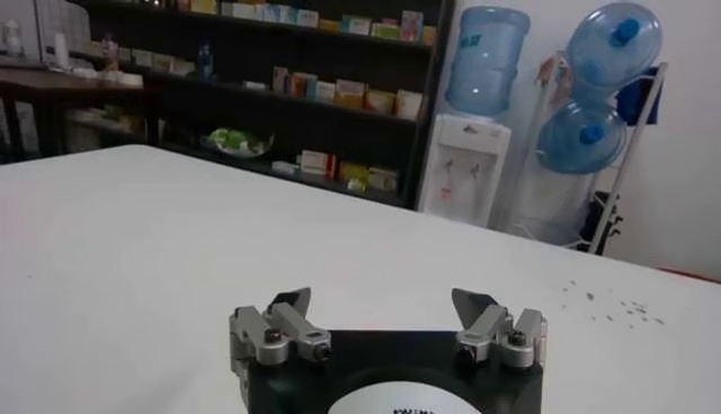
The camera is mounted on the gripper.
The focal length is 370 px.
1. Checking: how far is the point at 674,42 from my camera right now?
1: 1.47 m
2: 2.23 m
1
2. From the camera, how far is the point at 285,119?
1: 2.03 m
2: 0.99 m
1
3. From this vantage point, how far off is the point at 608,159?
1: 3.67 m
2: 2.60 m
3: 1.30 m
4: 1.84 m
3
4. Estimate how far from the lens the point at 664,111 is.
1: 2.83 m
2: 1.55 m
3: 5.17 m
2
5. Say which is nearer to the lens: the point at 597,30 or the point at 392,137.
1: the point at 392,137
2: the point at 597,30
2
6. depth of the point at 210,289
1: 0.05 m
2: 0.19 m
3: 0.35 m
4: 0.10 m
3
